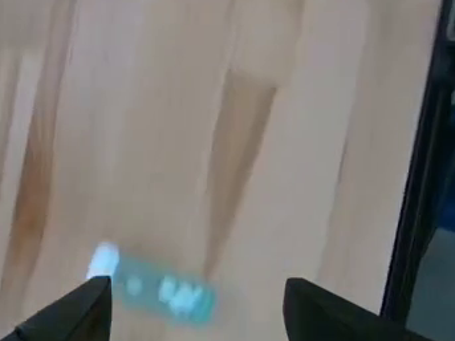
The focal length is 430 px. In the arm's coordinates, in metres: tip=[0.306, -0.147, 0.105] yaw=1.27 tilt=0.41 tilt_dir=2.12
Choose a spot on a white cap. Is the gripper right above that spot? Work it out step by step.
White cap: pixel (106, 254)
Going straight down, the gripper lands at: (124, 251)
Gap right in the picture: about -0.009 m
Gap up in the picture: about -0.001 m
Picture right, in the arm's axes = (cos(yaw), sin(yaw)) = (cos(1.27), sin(1.27)) = (0.296, 0.955)
Picture up, in the arm's axes = (-sin(yaw), cos(yaw)) = (-0.955, 0.296)
Move = gap right * picture right + gap up * picture up = -0.009 * (0.296, 0.955) + (-0.001) * (-0.955, 0.296) = (-0.002, -0.009) m
Goal = tip + move = (0.306, -0.147) + (-0.002, -0.009) = (0.304, -0.156) m
Length of the move = sqrt((-0.002)^2 + (-0.009)^2) = 0.009 m
Lined up (within 0.02 m)? 0.009 < 0.02, so yes
